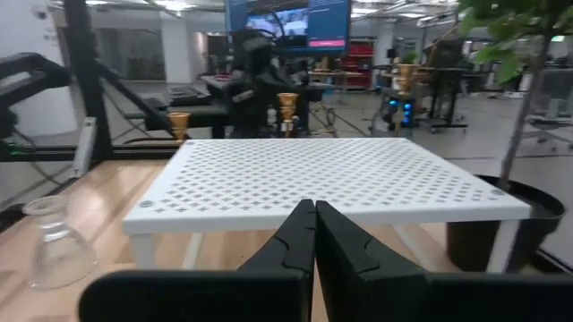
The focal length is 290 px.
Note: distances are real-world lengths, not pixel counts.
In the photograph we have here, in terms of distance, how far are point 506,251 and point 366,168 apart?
0.447 ft

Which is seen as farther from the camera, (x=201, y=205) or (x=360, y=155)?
(x=360, y=155)

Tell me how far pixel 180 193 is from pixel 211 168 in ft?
0.197

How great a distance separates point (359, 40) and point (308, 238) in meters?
5.004

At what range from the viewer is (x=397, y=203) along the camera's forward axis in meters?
0.224

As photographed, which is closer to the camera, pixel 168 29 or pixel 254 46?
pixel 254 46

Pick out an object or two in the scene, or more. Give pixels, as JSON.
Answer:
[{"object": "glass holder", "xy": [54, 241]}]

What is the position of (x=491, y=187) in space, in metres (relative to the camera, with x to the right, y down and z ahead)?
(0.178, 0.022, 0.250)

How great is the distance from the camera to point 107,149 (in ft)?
2.322

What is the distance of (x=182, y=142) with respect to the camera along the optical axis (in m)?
0.475

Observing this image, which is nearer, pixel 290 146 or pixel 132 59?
pixel 290 146

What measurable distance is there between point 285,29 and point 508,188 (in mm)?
974

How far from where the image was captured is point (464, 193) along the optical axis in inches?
9.33

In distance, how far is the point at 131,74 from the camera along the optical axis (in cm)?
424.0

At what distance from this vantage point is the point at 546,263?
14.01 inches

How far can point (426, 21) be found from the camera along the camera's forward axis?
172.71 inches

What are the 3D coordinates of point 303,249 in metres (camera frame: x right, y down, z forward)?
(0.004, 0.020, 0.067)

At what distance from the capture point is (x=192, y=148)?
34.7 centimetres
